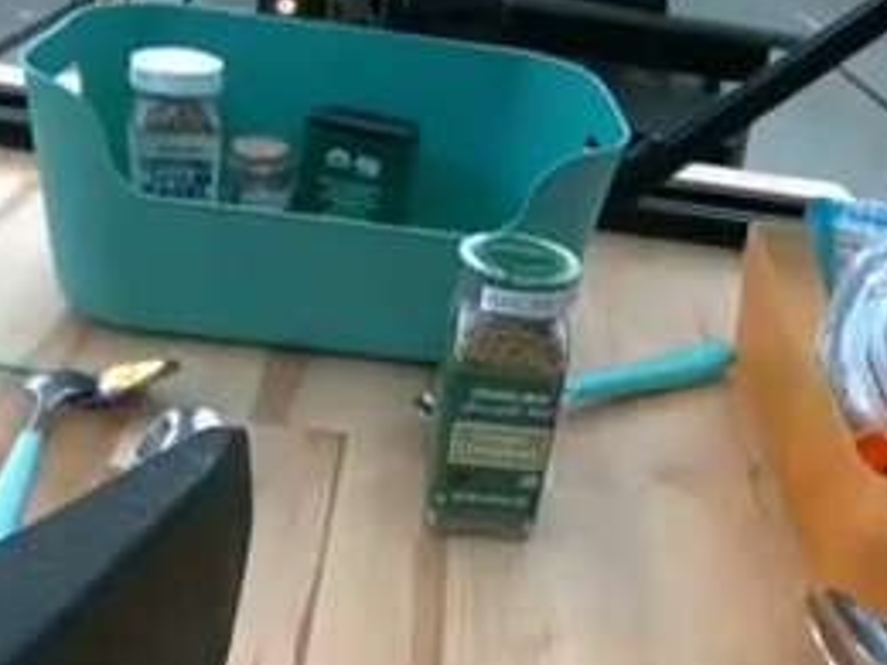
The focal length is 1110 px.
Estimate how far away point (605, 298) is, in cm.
63.7
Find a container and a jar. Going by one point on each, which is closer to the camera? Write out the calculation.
Container: pixel (516, 114), depth ≈ 64.2 cm
Jar: pixel (175, 127), depth ≈ 54.7 cm
Depths: 54.7 < 64.2
Closer to the camera: jar
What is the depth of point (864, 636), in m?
0.370
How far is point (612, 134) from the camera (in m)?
0.545
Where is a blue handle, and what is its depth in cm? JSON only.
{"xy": [690, 366], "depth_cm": 54.9}
